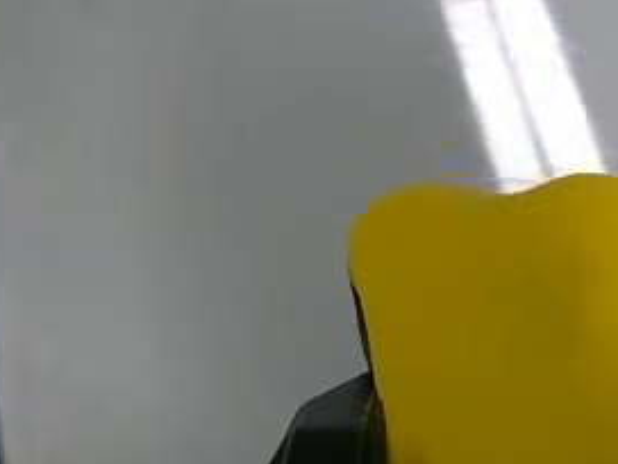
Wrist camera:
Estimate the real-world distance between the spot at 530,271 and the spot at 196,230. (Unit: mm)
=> Somewhere around 60 mm.
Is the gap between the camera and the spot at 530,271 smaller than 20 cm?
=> yes
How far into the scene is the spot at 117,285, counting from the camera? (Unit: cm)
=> Roughly 13.4 cm from the viewpoint.
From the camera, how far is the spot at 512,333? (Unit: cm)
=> It's 8.5 cm away.
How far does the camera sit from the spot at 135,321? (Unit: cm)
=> It's roughly 13.2 cm from the lens.
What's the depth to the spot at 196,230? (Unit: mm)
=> It's roughly 133 mm from the lens.
